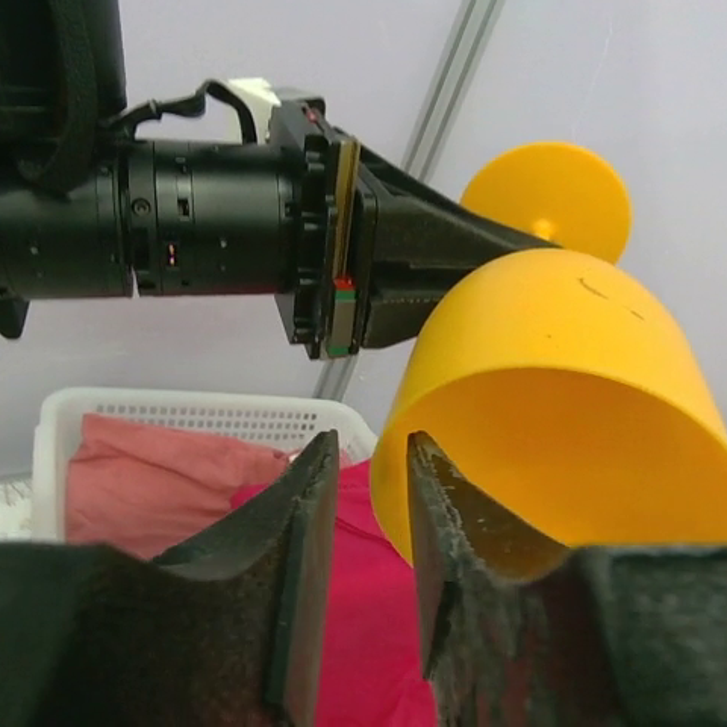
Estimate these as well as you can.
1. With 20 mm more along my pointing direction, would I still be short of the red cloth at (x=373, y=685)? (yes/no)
Yes
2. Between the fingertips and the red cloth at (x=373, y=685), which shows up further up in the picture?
The fingertips
